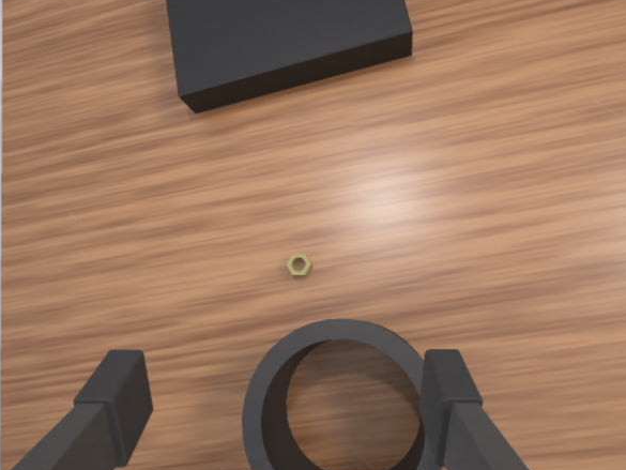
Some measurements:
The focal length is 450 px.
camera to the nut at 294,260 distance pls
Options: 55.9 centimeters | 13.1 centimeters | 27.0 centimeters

27.0 centimeters

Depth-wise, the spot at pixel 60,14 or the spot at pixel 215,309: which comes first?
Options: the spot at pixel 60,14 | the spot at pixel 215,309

the spot at pixel 215,309

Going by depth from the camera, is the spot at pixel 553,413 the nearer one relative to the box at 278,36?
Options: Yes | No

Yes

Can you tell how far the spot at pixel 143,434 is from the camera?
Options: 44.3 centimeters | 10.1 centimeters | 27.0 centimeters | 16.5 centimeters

27.0 centimeters

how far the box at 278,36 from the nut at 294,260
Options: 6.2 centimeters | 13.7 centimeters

13.7 centimeters

